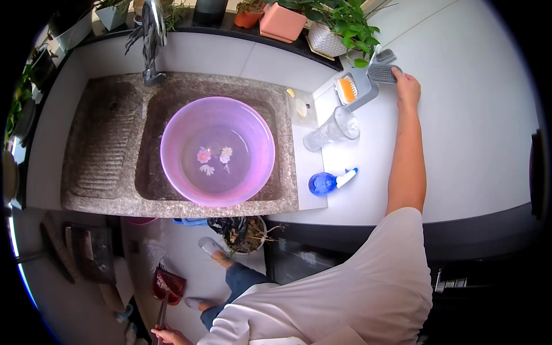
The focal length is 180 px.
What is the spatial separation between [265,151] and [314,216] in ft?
1.22

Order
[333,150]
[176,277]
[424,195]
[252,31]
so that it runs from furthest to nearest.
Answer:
1. [176,277]
2. [333,150]
3. [252,31]
4. [424,195]

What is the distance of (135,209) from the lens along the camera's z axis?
415mm

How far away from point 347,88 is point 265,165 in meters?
0.43

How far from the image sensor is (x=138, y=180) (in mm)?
473

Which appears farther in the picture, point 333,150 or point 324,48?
point 333,150

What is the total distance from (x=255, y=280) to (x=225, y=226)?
0.976 feet

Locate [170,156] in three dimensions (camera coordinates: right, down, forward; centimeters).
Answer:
(-34.0, -6.0, 51.1)

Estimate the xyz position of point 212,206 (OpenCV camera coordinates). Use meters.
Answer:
(-0.188, 0.101, 0.518)

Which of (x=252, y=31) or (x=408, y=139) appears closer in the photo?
(x=408, y=139)

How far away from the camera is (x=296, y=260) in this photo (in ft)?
4.24

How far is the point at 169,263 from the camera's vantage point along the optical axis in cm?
99.9

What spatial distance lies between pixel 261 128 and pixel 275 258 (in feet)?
3.47

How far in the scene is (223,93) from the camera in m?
0.69

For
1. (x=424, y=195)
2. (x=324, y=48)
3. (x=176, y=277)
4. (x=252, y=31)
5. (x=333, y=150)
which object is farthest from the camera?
(x=176, y=277)

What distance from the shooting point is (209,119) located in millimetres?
674

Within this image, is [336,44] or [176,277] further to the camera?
[176,277]

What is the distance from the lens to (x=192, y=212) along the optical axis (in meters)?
0.50

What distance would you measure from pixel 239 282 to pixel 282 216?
0.54 meters

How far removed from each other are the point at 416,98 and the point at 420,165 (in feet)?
0.55

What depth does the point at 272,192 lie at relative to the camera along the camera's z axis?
0.80m

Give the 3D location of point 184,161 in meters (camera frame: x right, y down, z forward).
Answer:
(-0.346, -0.050, 0.627)

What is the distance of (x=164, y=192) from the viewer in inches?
23.65
